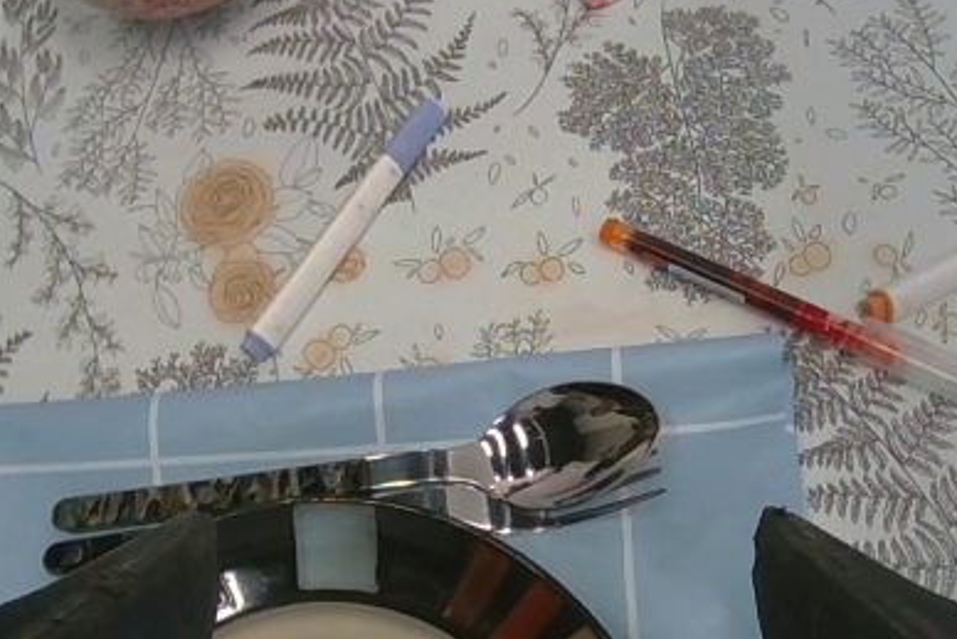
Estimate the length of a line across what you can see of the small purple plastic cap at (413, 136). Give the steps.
Physical size ≈ 2.9 cm
Edges: (395, 161), (438, 103)
Size in pixels = sqrt((438 - 395)^2 + (161 - 103)^2) = 72 px
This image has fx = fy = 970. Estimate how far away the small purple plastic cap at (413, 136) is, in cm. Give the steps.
Distance = focal length * physical size / size in pixels = 970 * 2.9 / 72 = 39.1 cm
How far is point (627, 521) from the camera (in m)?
0.320
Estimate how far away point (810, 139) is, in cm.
36.5
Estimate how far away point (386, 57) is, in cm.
40.1
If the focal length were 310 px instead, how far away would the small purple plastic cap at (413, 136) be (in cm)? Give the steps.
Distance = focal length * physical size / size in pixels = 310 * 2.9 / 72 = 12.5 cm
